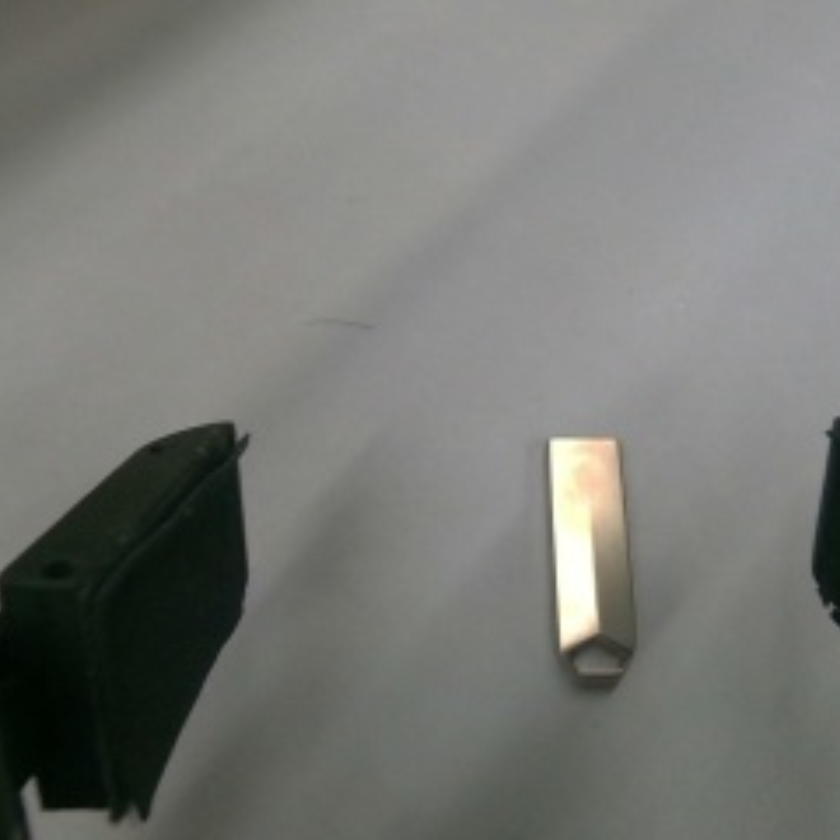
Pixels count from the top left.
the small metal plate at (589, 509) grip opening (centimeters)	1.2
